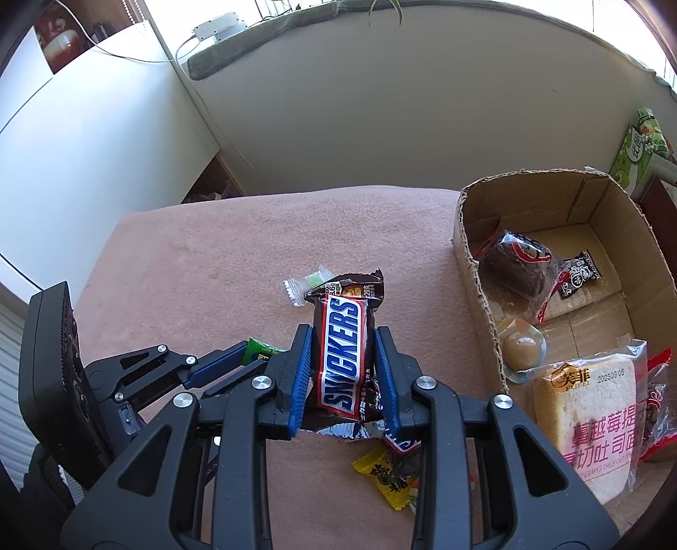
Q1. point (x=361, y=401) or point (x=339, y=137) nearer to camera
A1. point (x=361, y=401)

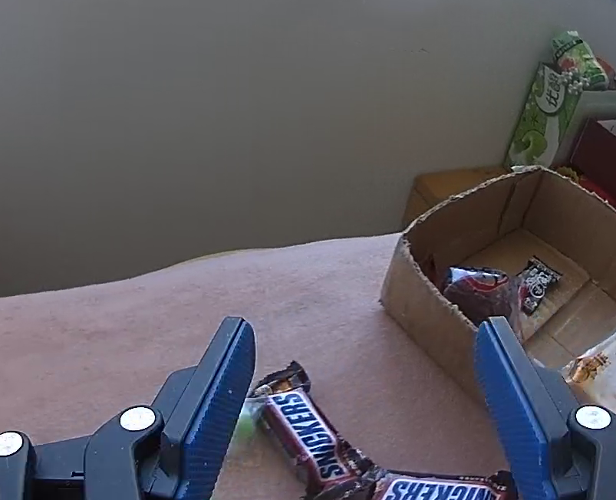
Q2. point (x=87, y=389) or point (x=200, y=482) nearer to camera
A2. point (x=200, y=482)

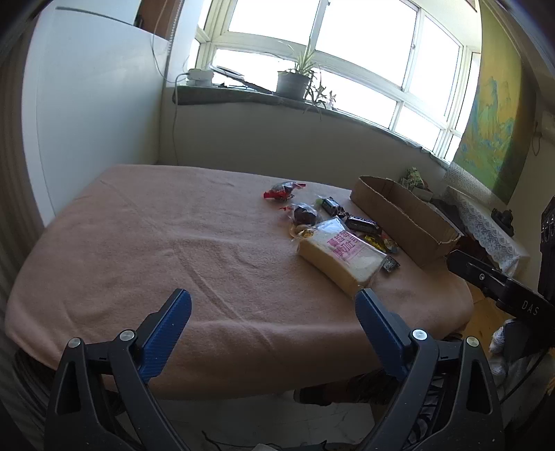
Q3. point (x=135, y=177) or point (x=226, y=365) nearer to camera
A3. point (x=226, y=365)

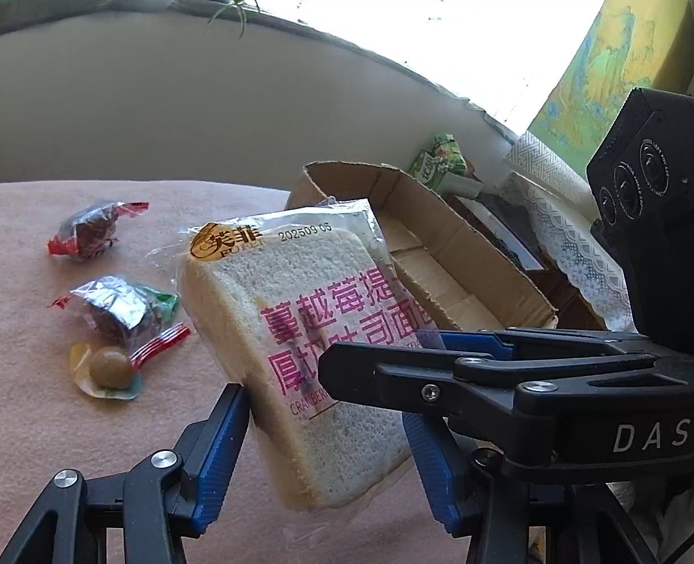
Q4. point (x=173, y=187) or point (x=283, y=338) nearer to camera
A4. point (x=283, y=338)

